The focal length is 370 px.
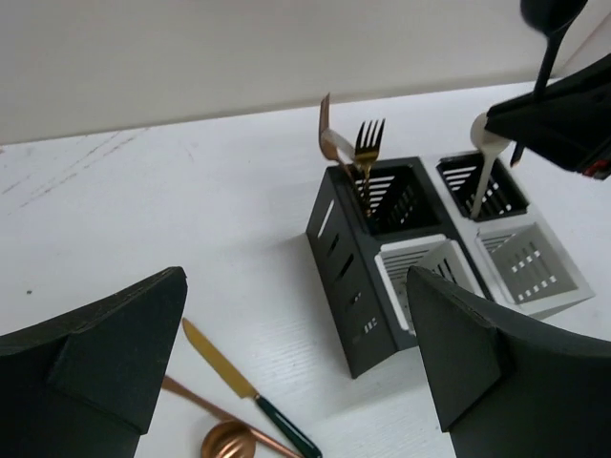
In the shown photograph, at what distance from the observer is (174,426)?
34.6 cm

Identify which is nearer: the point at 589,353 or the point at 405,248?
the point at 589,353

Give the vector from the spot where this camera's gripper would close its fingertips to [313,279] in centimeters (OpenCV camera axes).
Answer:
(1.2, 3.7, 29.8)

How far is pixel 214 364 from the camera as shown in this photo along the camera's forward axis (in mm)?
379

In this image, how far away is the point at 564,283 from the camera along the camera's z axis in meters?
0.359

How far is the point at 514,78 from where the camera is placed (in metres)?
0.754

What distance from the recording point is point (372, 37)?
536 mm

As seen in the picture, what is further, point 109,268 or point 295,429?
point 109,268

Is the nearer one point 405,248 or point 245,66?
point 405,248

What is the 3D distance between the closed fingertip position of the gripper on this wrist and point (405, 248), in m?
0.209

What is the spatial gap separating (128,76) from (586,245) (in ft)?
2.218

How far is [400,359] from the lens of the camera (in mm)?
417

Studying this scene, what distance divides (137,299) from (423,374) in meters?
0.377

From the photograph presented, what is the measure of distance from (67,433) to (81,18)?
43.9 cm

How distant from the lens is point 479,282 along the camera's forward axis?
1.092 feet

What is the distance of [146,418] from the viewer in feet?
0.379

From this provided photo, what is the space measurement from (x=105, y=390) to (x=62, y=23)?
0.431 metres

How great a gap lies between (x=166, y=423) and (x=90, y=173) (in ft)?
1.034

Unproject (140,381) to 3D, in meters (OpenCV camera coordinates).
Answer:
(-0.050, 0.044, 0.112)

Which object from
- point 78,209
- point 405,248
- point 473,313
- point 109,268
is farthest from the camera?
point 78,209

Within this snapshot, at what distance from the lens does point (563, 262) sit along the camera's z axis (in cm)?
35.9

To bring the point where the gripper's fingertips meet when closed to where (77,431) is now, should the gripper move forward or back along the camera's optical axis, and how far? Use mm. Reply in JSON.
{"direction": "back", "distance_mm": 68}

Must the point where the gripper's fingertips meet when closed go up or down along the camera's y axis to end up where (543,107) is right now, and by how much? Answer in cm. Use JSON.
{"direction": "up", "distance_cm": 11.4}

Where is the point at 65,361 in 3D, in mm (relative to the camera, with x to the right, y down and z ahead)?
(-51, 27, 78)

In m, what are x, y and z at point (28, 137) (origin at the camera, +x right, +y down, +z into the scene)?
(-0.358, -0.123, 0.472)

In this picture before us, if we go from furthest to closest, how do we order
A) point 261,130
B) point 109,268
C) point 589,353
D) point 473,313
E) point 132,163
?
point 261,130, point 132,163, point 109,268, point 473,313, point 589,353

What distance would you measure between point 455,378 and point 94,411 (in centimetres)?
9.3
